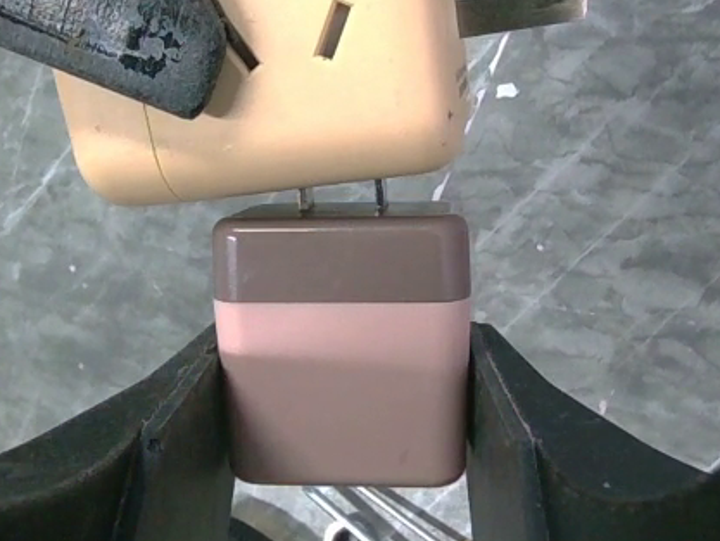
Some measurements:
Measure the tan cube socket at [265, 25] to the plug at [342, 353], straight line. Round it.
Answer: 5 centimeters
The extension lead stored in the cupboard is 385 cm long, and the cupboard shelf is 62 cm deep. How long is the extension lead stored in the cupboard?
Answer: The extension lead in the cupboard is 385 cm long.
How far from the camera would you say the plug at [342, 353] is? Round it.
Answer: 12 centimeters
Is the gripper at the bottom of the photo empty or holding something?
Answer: It is holding a pink and brown block with metal prongs.
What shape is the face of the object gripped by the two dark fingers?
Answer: Square with rounded corners
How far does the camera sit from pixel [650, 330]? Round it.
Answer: 25 centimeters
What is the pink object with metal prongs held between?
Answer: Two dark gripper fingers
